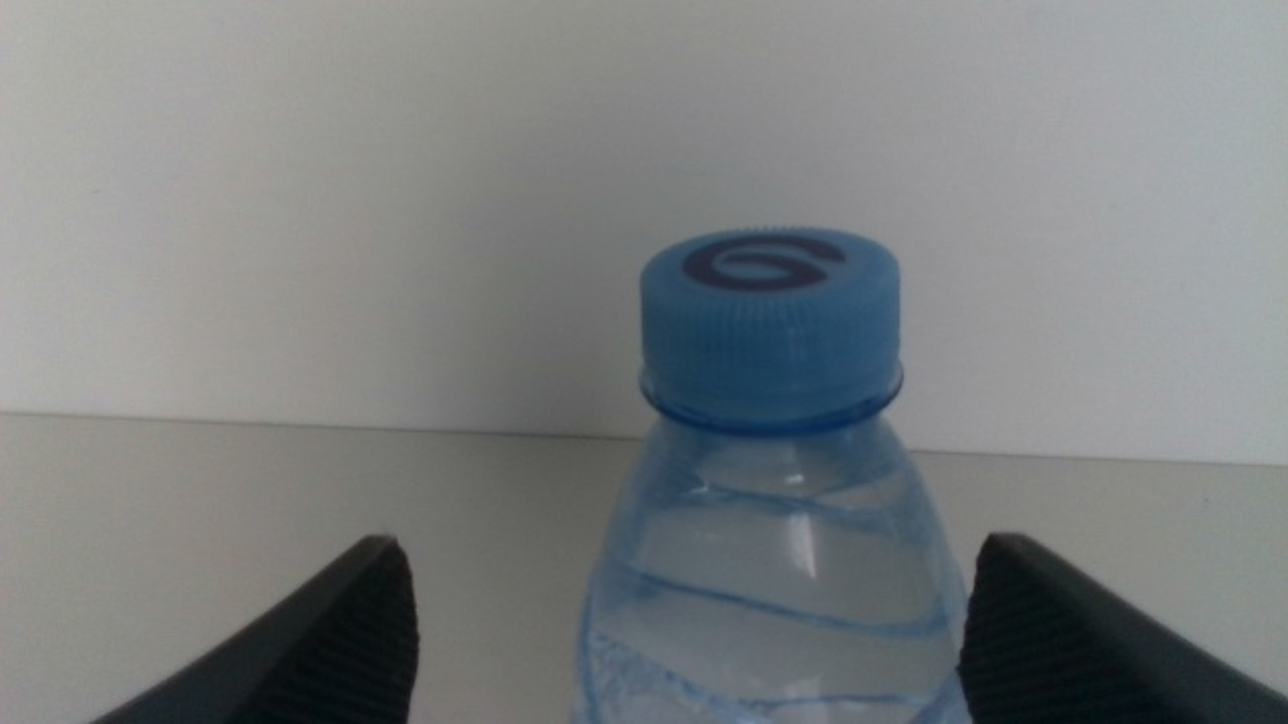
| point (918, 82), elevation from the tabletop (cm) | 13.8 |
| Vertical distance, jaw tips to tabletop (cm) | 11.7 |
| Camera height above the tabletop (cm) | 20.2 |
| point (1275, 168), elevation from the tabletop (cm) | 10.7 |
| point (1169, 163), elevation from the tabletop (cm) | 10.9 |
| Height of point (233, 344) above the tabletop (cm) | 4.2 |
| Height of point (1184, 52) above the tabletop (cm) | 14.3 |
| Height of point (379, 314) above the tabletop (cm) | 5.6 |
